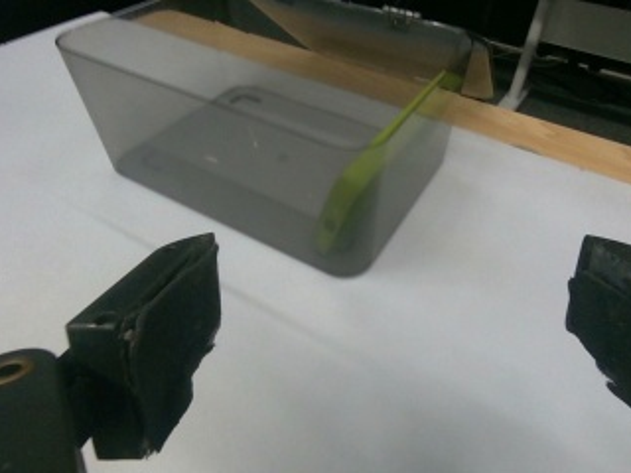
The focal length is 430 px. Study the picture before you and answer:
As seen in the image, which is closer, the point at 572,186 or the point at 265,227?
the point at 265,227

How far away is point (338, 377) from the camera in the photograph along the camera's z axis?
22.3cm

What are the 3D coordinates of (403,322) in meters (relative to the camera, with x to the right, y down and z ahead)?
(0.051, 0.049, 0.244)

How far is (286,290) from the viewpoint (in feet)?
0.860

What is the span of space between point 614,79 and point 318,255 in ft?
6.838

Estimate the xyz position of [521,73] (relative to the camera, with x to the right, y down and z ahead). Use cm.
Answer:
(75.5, -59.7, 150.7)

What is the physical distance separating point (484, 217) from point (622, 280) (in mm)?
239

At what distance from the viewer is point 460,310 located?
0.815ft

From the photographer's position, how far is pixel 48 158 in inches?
14.08

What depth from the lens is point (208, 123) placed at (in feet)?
0.780

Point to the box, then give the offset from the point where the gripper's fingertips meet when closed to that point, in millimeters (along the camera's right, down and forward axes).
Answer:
(229, 127), offset (-63, -64, 119)

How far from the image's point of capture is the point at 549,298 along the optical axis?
251 mm

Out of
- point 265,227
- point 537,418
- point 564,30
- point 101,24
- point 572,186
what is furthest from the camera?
point 564,30

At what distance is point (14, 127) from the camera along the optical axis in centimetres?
39.1

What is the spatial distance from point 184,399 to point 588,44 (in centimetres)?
174.9

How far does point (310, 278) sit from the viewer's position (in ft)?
0.879

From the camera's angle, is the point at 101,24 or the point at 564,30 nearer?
the point at 101,24

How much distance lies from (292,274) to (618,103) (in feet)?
6.259
